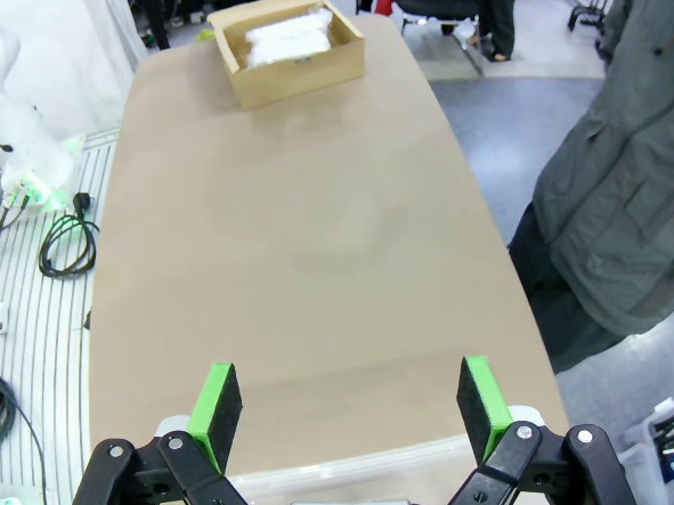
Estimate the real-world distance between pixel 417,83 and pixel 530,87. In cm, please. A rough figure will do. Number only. 184
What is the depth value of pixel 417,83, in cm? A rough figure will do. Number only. 73
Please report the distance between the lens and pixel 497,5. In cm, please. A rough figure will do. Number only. 199
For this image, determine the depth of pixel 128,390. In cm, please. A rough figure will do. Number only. 47
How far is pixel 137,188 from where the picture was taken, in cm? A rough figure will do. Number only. 63
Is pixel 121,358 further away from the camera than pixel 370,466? yes
